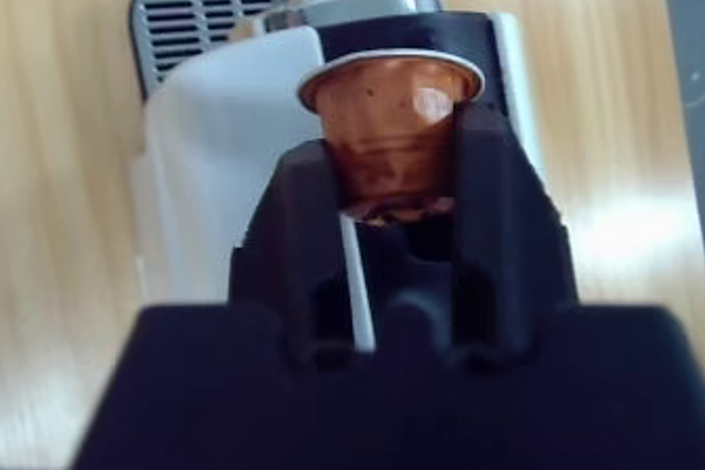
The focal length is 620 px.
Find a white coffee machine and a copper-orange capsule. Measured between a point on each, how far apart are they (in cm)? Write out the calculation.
White coffee machine: pixel (204, 175), depth ≈ 15.1 cm
Copper-orange capsule: pixel (389, 114), depth ≈ 10.7 cm
Offset in the image plane ≈ 4.7 cm
Depth offset = 15.1 − 10.7 = 4.4 cm
Total distance = √(offset in the image plane² + depth offset²) = √(4.7² + 4.4²) = 6.4 cm
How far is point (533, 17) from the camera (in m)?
0.45
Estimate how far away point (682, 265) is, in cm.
50.6
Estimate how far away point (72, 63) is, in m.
0.31
